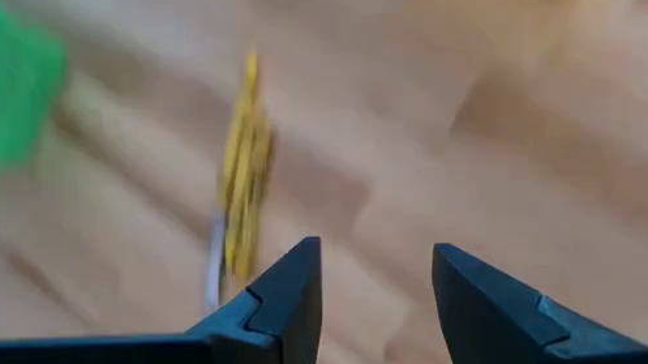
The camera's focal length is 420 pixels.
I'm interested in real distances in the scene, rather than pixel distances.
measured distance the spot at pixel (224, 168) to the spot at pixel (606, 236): 0.206m
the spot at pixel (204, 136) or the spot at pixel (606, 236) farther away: The spot at pixel (204, 136)
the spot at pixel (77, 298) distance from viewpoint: 0.296m
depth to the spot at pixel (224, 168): 0.258m
